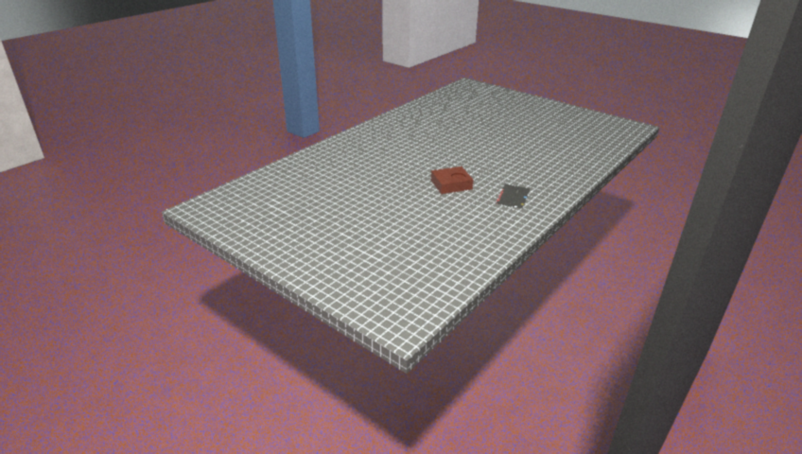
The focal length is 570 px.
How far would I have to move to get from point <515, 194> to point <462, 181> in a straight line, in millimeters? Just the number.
113
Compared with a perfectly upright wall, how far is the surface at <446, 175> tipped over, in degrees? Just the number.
89
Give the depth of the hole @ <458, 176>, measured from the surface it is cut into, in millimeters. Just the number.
3
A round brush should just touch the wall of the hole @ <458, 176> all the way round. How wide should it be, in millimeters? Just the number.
31
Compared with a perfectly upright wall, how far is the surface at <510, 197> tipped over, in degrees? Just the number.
90
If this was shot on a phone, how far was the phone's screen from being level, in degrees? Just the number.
57
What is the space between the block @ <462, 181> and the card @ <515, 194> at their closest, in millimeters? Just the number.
56
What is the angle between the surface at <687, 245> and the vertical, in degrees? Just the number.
0
